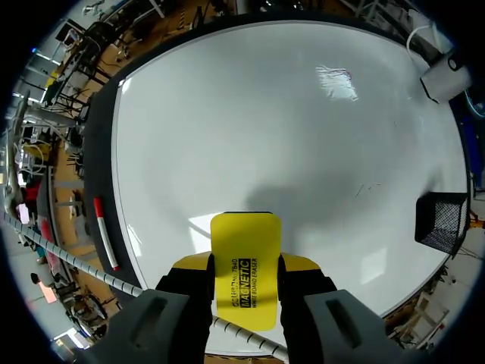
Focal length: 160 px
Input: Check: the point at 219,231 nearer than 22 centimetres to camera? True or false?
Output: true
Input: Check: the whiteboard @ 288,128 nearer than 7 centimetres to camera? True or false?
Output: false
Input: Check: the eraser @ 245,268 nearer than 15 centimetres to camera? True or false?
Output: true
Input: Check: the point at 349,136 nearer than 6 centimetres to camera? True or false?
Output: false
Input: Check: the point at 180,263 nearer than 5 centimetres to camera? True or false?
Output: false
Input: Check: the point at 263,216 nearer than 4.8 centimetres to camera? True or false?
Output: false
